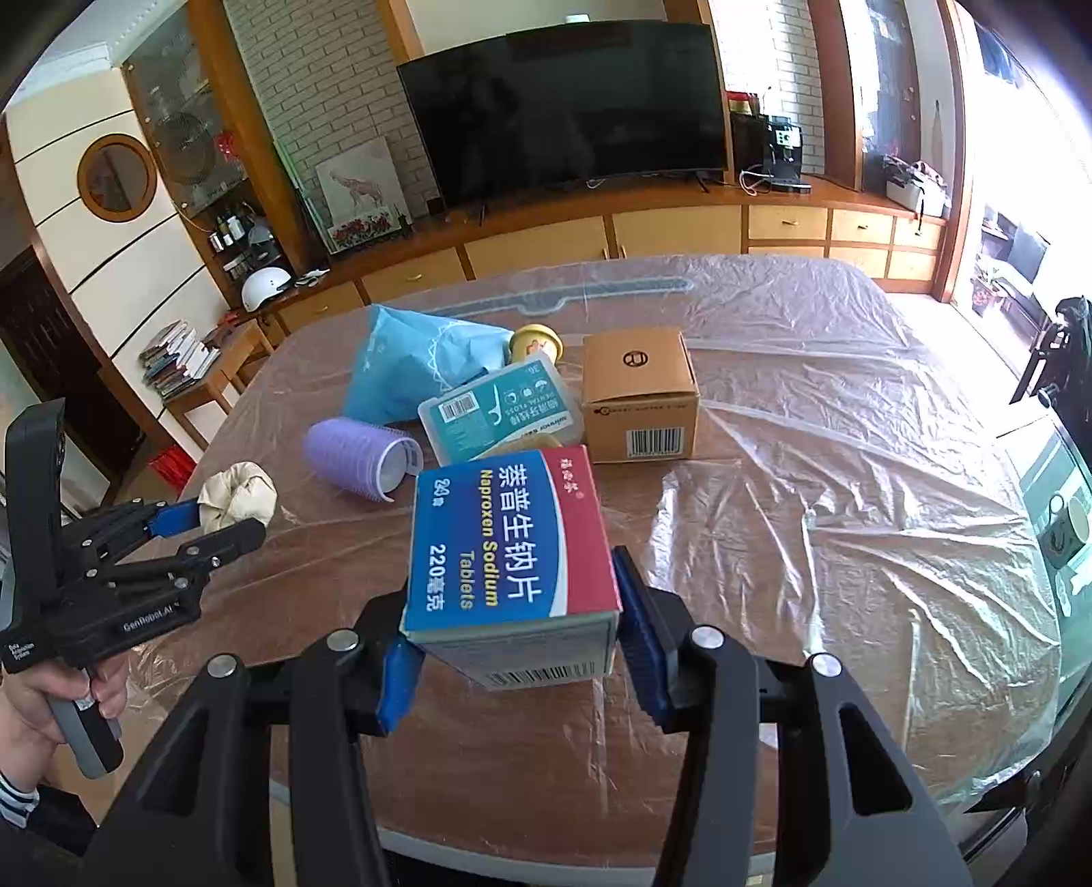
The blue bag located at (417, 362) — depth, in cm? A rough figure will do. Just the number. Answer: 26
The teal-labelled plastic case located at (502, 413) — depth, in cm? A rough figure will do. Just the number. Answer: 22
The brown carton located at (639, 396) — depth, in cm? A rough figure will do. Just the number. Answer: 19
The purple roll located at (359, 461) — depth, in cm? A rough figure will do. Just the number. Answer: 22
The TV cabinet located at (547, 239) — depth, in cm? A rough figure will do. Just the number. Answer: 145
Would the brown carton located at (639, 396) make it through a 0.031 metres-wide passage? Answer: no
